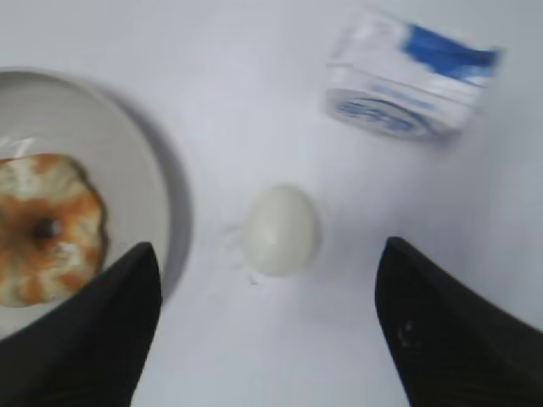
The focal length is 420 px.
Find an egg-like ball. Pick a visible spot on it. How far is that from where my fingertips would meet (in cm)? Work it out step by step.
Where the fingertips would meet: at (269, 275), depth ≈ 12.1 cm
Egg-like ball: at (282, 230), depth ≈ 30.6 cm
Ahead = object depth - fingertip depth = 30.6 - 12.1 = 18.5 cm
Right of the fingertips ≈ 0.8 cm
Down from the fingertips ≈ 0.6 cm
Distance = √(ahead² + right² + down²) = √(18.5² + 0.8² + 0.6²) = 18.5 cm
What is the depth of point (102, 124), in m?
0.307
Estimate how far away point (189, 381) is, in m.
0.338
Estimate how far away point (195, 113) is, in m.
0.306
